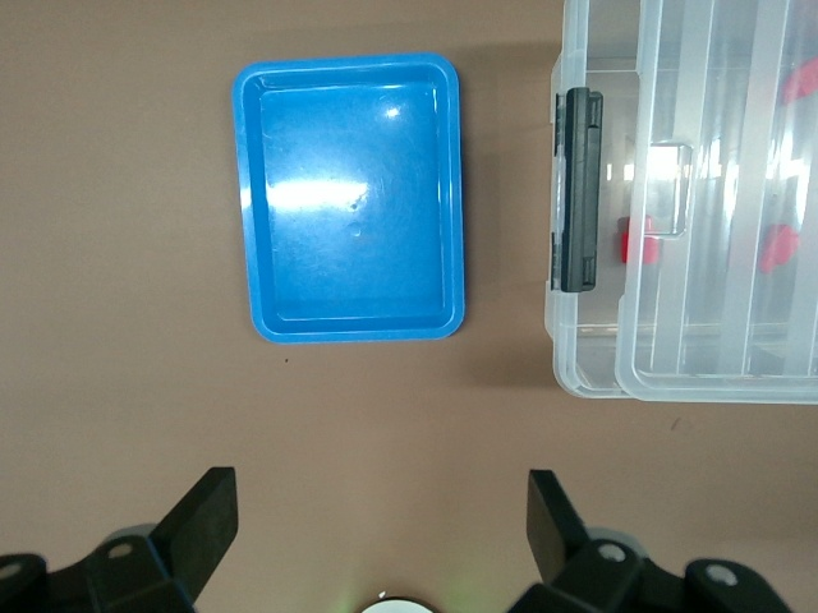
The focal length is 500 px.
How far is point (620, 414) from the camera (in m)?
0.651
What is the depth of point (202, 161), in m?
0.611
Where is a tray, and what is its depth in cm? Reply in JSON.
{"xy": [352, 217], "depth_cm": 61.8}
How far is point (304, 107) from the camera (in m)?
0.597
